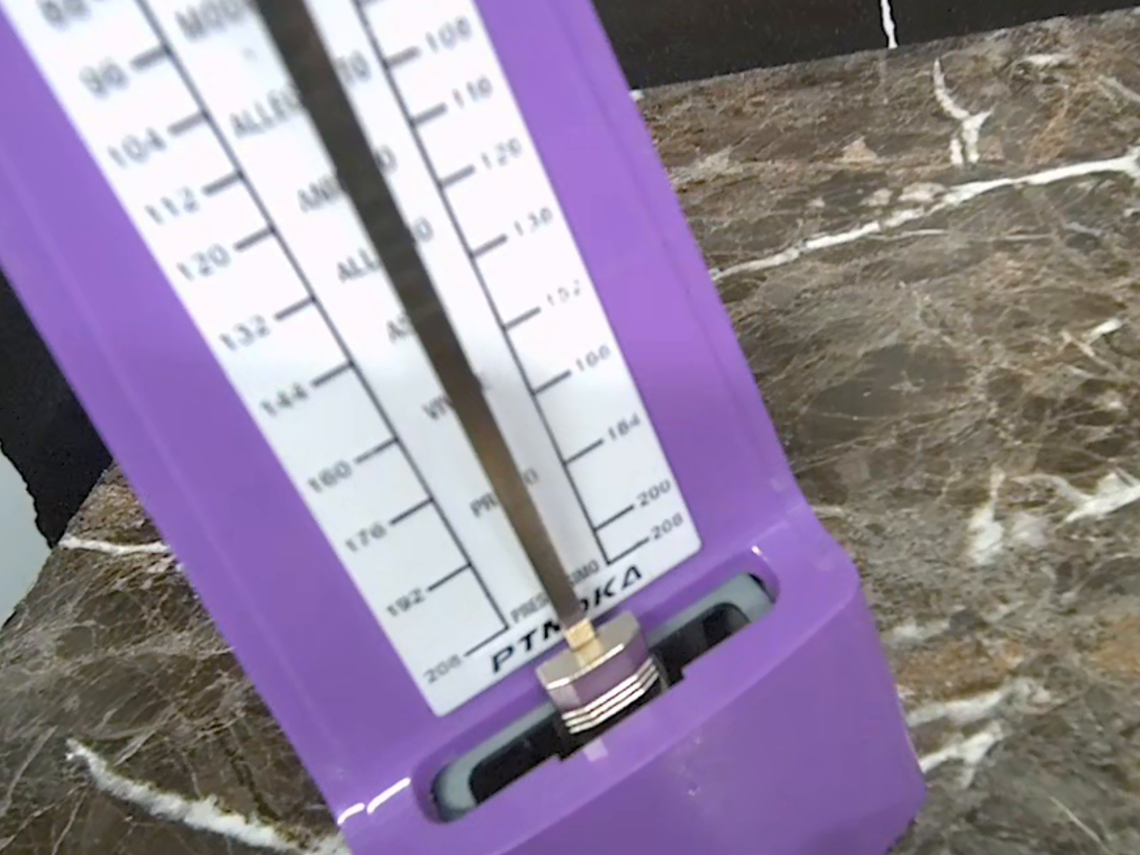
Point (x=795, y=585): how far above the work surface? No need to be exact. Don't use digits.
six centimetres

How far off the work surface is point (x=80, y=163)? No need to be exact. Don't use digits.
fourteen centimetres

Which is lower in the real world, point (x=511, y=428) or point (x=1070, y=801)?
point (x=1070, y=801)

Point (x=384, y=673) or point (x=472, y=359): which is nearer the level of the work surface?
point (x=384, y=673)

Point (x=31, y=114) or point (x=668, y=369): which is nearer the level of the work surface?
point (x=668, y=369)

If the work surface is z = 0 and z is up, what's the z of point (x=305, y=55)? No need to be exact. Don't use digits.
fourteen centimetres

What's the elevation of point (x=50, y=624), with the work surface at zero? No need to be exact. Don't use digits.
zero centimetres

